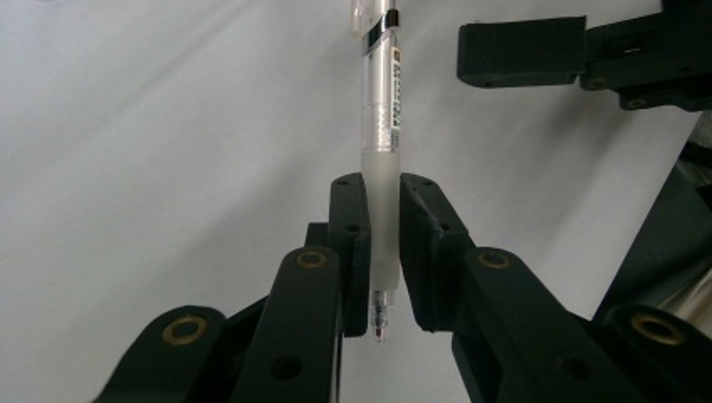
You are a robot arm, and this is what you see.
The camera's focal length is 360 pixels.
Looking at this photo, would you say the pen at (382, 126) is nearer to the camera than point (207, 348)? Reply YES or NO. NO
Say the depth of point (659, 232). 19 cm
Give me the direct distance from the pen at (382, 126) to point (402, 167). 6 cm
